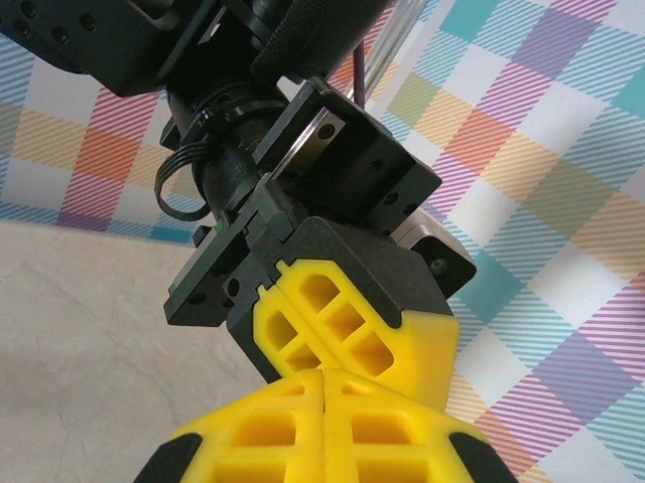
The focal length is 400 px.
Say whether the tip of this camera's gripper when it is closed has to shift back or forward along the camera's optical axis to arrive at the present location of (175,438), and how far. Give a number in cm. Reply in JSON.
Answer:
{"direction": "back", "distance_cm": 2.8}

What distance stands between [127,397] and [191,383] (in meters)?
0.09

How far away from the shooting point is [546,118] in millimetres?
605

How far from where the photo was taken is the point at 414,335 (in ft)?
0.34

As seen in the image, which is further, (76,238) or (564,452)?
(76,238)

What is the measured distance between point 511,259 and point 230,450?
0.64 meters

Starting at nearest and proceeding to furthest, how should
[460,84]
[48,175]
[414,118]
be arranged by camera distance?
[48,175] < [460,84] < [414,118]

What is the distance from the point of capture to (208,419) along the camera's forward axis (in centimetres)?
7.0

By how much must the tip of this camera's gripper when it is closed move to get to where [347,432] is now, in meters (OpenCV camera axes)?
(0.003, -0.004, -0.028)

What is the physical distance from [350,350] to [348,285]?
0.02 meters

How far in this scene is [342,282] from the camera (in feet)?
0.36

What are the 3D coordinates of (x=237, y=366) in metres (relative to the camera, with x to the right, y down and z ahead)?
(-0.127, 0.196, 0.625)

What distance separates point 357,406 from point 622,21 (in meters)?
0.73

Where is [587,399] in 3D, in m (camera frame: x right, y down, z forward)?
(0.358, 0.209, 0.522)

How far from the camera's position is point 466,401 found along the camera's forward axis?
0.63 metres

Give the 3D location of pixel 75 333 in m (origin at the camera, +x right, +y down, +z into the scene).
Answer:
(-0.321, 0.120, 0.520)

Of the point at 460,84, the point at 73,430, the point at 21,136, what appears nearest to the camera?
the point at 73,430

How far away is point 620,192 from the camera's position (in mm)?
527

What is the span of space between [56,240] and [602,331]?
0.81 m

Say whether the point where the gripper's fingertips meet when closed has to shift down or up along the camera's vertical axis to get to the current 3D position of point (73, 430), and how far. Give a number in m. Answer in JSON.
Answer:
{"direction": "down", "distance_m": 0.169}

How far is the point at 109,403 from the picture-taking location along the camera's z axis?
470mm

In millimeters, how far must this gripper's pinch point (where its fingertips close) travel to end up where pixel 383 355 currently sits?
24

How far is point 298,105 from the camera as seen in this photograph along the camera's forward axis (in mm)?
122

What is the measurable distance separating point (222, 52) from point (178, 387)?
1.566ft

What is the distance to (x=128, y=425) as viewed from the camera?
46.1 cm

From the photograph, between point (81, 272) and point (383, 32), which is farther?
point (383, 32)
